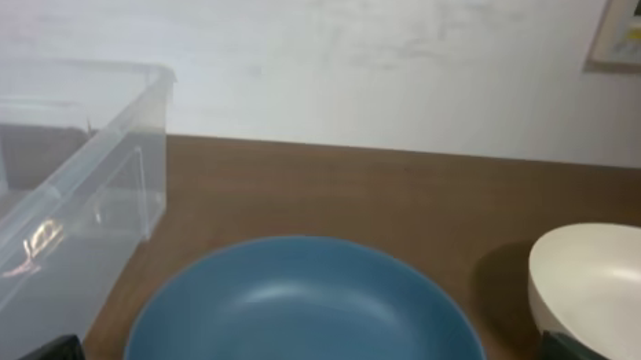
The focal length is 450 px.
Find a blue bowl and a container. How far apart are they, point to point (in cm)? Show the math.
Blue bowl: pixel (303, 346), depth ≈ 31.4 cm
Container: pixel (17, 143), depth ≈ 44.4 cm
Offset in the image plane ≈ 32.7 cm
Depth offset = 44.4 − 31.4 = 13.0 cm
Distance = √(offset in the image plane² + depth offset²) = √(32.7² + 13.0²) = 35.2 cm
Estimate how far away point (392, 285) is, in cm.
32.5
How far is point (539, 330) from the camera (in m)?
0.318
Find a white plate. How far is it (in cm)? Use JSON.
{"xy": [637, 289], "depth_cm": 38.1}
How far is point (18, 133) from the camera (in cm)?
43.9
